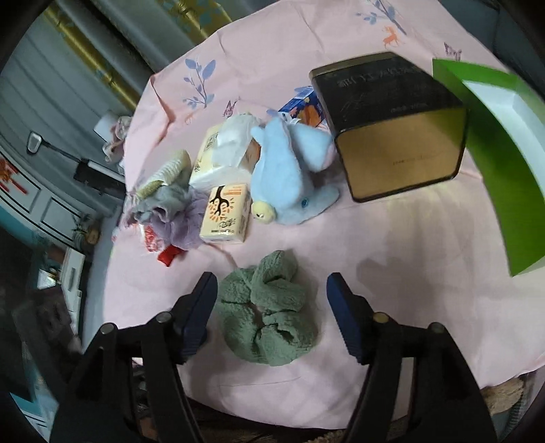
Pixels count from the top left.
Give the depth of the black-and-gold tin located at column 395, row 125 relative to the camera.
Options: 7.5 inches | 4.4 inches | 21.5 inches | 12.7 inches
4.4 inches
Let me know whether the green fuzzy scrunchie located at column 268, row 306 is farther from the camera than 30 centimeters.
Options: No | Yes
No
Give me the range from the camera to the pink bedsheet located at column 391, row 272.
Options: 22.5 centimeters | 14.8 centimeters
14.8 centimeters
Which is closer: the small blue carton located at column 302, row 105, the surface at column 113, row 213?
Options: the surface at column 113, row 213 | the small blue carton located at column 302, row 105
the small blue carton located at column 302, row 105
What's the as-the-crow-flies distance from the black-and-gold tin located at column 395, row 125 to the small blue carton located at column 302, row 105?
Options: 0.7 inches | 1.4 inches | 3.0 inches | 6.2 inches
6.2 inches
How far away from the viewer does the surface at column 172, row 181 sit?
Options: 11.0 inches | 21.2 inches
11.0 inches
